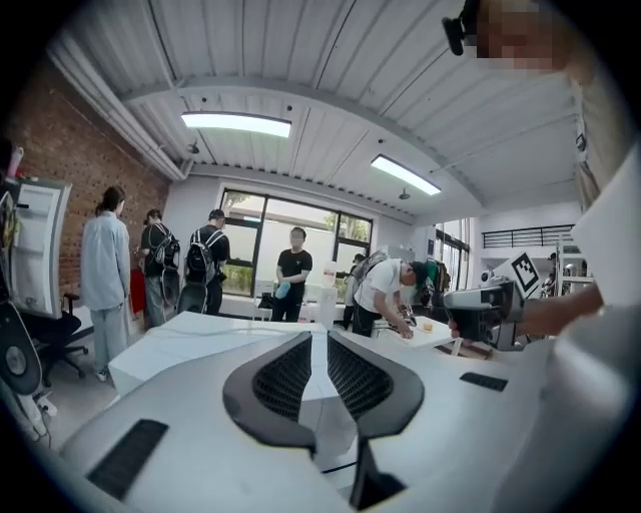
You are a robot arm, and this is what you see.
Of the two, the spot at column 305, row 157 and the spot at column 414, row 190, the one nearest the camera is the spot at column 305, row 157.
Measured in 3D, the distance from the spot at column 440, row 267 to the spot at column 414, row 292 is 3.3 feet.
The depth of the spot at column 247, row 306 is 9.1 feet.
From the lens, the spot at column 395, row 189 is about 9.1 feet away.
When the spot at column 315, row 302 and the spot at column 414, row 292 are compared by distance to the camera, the closer is the spot at column 315, row 302.
The estimated depth of the spot at column 440, row 267 from the camera is 11.7 feet.
From the spot at column 414, row 190 to the spot at column 395, row 189 it is 1.3 feet.
